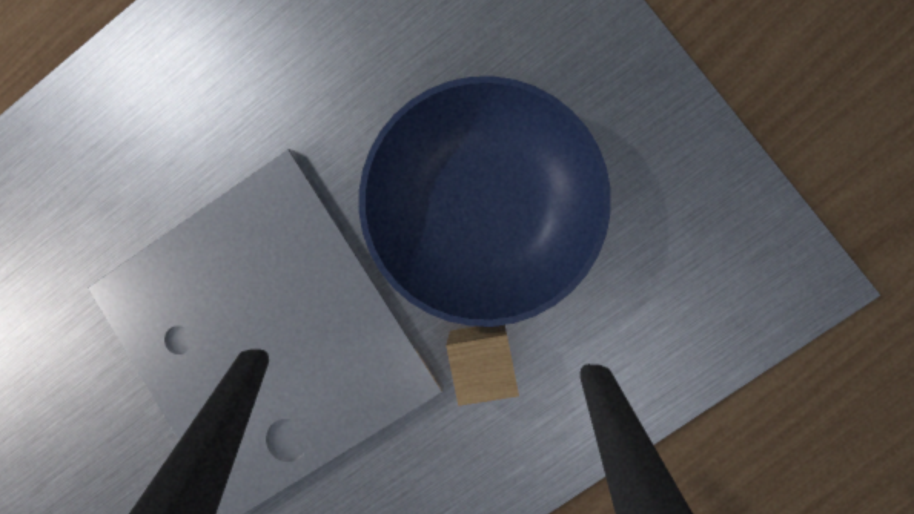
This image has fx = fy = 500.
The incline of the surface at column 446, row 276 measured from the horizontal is 42 degrees.
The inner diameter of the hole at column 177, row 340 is 1.5 cm.
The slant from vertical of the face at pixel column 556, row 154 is 45 degrees.
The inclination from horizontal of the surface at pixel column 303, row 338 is 0 degrees.
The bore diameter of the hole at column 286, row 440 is 2.2 cm.
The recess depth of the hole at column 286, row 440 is 0.3 cm.
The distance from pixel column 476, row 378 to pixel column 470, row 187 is 8.8 cm.
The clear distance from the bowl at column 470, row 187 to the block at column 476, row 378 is 0.6 cm.
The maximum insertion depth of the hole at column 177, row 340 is 0.3 cm.
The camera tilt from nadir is 6 degrees.
